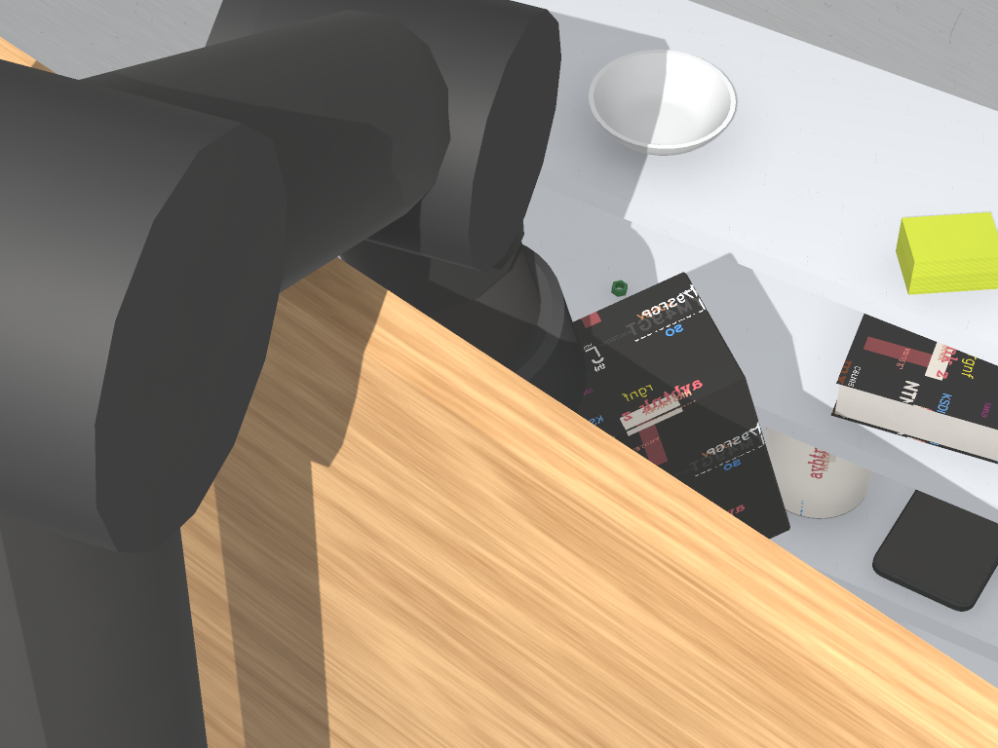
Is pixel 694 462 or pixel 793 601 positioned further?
pixel 694 462

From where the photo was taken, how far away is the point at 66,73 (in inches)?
101.01

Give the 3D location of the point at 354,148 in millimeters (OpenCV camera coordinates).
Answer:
(-34, -52, 575)

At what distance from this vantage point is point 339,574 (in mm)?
713

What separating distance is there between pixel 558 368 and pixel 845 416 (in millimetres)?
745

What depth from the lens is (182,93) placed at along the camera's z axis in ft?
1.639

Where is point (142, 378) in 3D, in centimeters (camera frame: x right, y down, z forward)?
(-5.9, 0.1, 40.8)

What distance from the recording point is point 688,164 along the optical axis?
1.506m

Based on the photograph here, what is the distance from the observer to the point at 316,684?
771 millimetres

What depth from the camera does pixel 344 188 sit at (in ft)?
1.854

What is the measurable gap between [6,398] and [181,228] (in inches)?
1.57

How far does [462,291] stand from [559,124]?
2.570 ft

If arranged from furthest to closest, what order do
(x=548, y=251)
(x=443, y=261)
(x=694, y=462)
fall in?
1. (x=548, y=251)
2. (x=694, y=462)
3. (x=443, y=261)

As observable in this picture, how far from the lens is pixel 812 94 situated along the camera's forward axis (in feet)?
5.080

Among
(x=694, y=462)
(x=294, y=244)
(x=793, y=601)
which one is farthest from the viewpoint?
(x=694, y=462)

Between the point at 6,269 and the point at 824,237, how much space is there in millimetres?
1105

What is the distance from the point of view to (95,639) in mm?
473

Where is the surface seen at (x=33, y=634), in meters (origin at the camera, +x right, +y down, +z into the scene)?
(-0.087, 0.049, 0.465)

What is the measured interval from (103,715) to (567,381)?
0.368 meters

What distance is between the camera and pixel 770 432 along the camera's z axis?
1632mm

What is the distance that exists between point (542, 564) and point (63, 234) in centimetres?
25.7

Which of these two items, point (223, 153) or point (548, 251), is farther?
point (548, 251)

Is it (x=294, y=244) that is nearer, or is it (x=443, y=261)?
(x=294, y=244)
